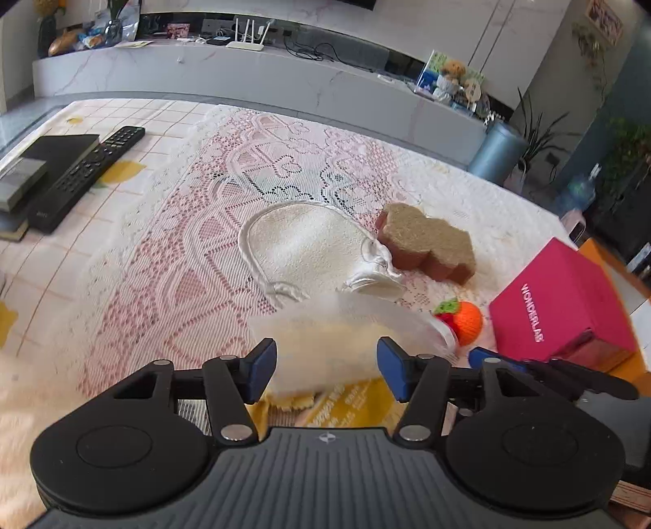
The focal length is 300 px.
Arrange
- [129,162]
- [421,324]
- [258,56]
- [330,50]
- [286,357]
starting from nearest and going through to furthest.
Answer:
1. [286,357]
2. [421,324]
3. [129,162]
4. [258,56]
5. [330,50]

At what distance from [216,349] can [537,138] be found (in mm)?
2292

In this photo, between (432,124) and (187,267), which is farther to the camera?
(432,124)

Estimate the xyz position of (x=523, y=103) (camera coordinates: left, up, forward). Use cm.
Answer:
(-133.9, 115.2, 150.8)

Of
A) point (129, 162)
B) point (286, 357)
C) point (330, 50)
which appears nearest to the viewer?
point (286, 357)

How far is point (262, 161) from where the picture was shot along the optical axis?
0.37 meters

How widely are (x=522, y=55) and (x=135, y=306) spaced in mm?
2242

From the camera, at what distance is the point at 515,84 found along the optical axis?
1422 millimetres

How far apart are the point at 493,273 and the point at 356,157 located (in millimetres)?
262

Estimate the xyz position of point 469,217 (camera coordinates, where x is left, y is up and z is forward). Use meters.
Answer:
(-0.220, 0.085, 0.429)

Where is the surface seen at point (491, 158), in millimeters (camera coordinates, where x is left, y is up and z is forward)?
(-937, 647, 1461)

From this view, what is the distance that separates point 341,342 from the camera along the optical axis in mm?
196

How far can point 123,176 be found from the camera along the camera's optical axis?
0.29 meters

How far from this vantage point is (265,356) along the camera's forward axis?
115 mm

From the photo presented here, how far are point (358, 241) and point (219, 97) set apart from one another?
1561 millimetres

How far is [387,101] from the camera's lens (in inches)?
56.38

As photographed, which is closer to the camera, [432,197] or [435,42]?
[432,197]

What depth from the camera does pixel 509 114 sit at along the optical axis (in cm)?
160.3

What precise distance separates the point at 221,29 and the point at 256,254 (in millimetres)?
1778

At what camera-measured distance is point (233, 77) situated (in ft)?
4.29

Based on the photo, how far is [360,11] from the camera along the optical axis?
1.21 metres

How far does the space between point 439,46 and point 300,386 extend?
1.93m
